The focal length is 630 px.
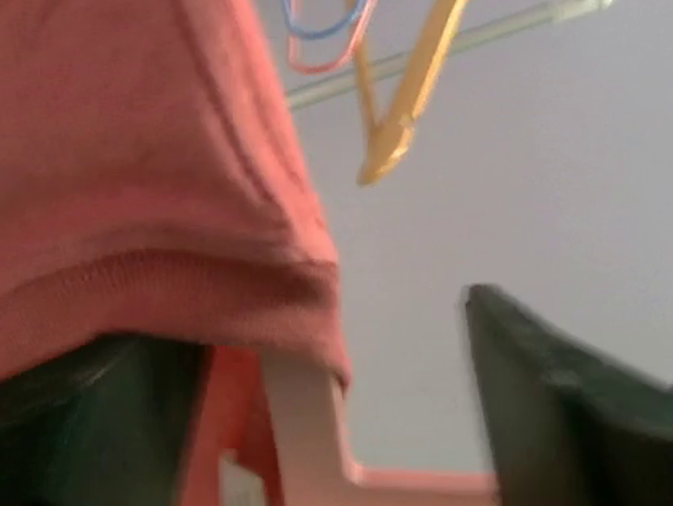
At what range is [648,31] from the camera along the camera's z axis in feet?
2.334

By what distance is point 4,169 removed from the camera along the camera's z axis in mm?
127

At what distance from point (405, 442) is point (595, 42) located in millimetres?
540

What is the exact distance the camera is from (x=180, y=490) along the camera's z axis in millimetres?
132

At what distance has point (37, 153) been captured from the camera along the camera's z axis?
12.5 centimetres

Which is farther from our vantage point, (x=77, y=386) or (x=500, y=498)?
(x=500, y=498)

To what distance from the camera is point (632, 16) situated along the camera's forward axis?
2.351 ft

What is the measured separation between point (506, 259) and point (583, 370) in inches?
27.17

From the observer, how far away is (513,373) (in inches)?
4.08

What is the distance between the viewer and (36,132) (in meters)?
0.125

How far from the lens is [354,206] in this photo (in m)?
0.813

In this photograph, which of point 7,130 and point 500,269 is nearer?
point 7,130

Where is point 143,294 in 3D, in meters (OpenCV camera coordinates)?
(-0.037, 0.008, 0.123)

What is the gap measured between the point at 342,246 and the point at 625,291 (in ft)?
1.136

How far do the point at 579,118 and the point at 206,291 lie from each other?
2.317 feet

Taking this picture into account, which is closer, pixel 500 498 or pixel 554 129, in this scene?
pixel 500 498

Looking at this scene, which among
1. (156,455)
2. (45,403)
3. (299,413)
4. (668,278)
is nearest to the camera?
(45,403)

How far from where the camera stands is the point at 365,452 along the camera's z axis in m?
0.805

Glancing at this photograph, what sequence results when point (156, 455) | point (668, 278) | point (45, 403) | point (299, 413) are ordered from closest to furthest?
1. point (45, 403)
2. point (156, 455)
3. point (299, 413)
4. point (668, 278)

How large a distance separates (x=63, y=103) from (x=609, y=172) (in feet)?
2.334

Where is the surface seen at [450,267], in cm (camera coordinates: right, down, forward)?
(14.2, 1.8, 77.7)

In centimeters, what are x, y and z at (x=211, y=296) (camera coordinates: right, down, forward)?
(-2.5, 0.8, 12.5)

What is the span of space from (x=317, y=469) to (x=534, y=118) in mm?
681
